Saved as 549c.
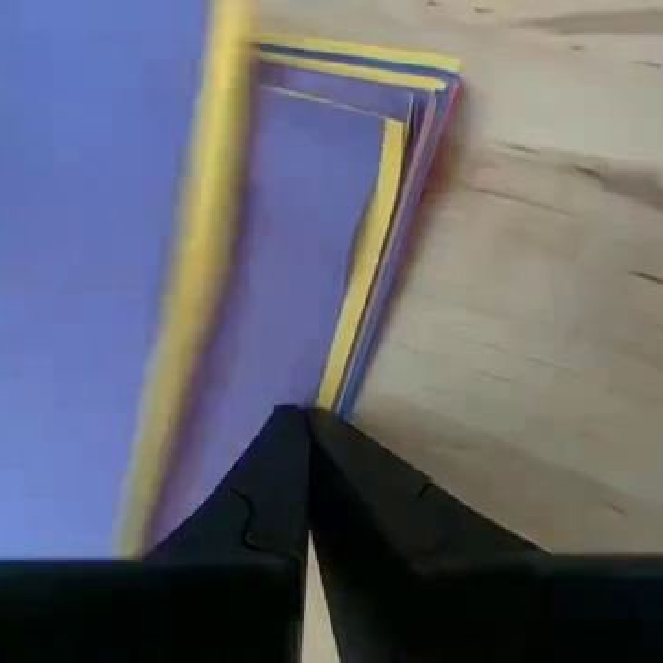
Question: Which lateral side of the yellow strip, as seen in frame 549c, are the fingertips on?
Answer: right

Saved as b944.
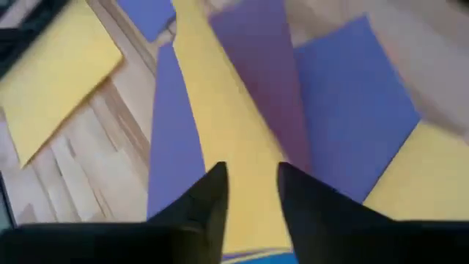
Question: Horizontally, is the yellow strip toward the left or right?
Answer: right

